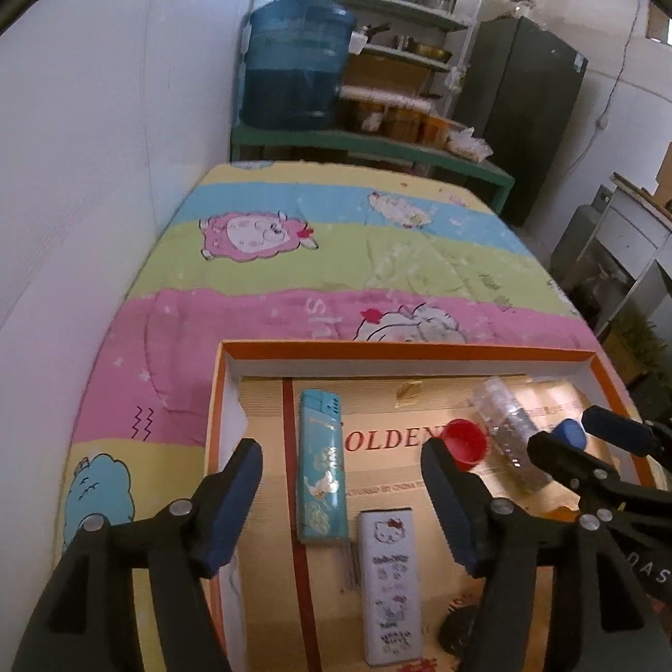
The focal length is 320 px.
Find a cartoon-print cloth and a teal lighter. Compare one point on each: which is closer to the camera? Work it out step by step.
Cartoon-print cloth: pixel (271, 250), depth ~ 27.5 cm
Teal lighter: pixel (322, 495), depth ~ 13.4 cm
Compare the depths: 13.4 < 27.5
Closer to the camera: teal lighter
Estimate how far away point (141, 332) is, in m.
0.194
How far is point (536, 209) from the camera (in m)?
1.765
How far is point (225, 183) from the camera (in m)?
0.381
